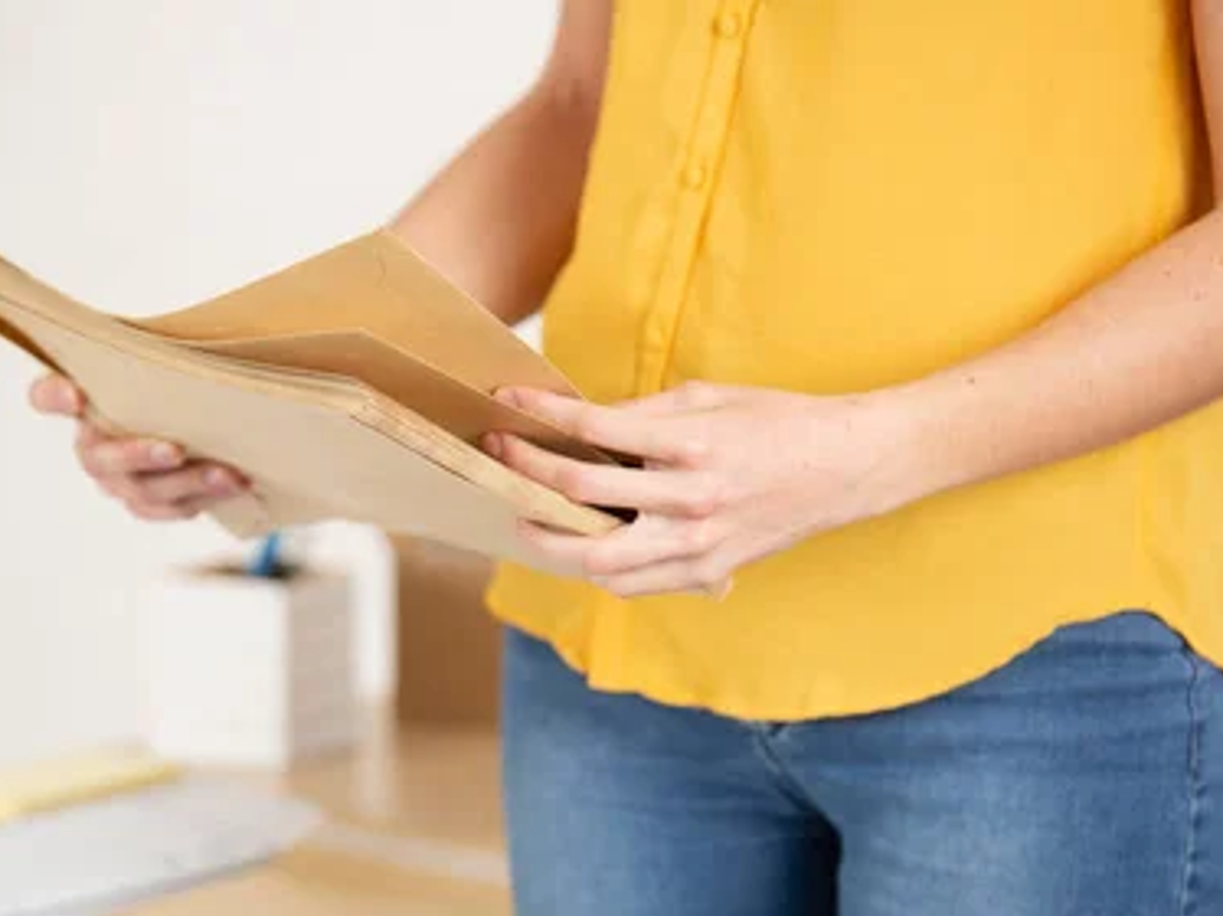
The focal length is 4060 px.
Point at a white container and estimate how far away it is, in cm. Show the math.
Position in the image: (250, 669)
Opposite edges: (148, 678), (354, 655)
Span in the image = √((354 − 148)² + (678 − 655)²) = 207 px
Real span ≈ 11.2 cm
Distance from the camera = focal length × real span ÷ span in the image = 4060 × 11.2 ÷ 207 = 219.7 cm
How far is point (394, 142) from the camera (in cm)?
263.3
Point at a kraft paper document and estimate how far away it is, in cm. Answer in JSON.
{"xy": [309, 390], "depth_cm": 143.1}
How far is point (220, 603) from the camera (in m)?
2.192
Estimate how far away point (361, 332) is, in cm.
142.4
